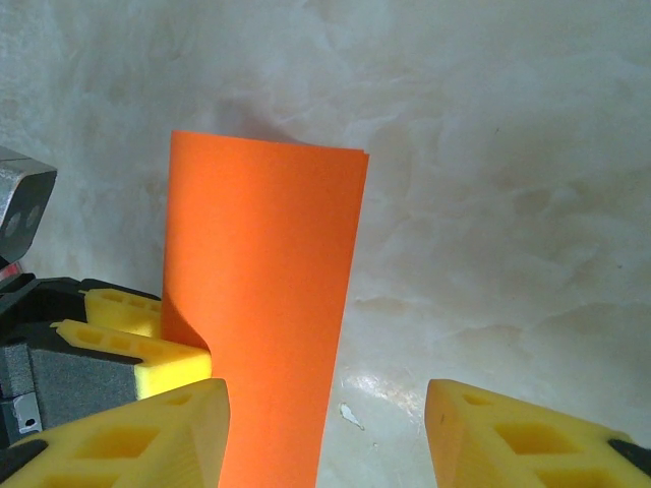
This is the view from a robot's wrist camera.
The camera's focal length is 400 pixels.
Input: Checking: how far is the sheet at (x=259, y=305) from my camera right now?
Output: The camera is 164 mm from the sheet at (x=259, y=305).
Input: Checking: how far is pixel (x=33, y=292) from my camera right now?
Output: The camera is 182 mm from pixel (x=33, y=292).
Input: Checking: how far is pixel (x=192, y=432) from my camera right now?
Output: The camera is 71 mm from pixel (x=192, y=432).
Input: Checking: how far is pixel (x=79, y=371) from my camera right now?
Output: The camera is 144 mm from pixel (x=79, y=371).
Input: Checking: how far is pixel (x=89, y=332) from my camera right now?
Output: The camera is 160 mm from pixel (x=89, y=332).
